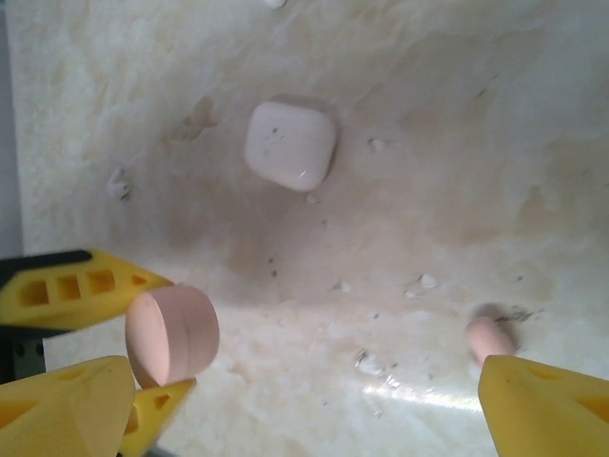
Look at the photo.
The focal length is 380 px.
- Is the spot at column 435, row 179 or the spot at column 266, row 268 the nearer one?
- The spot at column 435, row 179
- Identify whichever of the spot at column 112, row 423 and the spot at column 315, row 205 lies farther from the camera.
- The spot at column 315, row 205
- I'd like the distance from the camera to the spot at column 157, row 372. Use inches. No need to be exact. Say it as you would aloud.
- Six inches
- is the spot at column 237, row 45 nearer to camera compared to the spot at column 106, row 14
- Yes
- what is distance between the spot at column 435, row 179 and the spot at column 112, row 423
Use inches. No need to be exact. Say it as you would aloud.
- Six inches
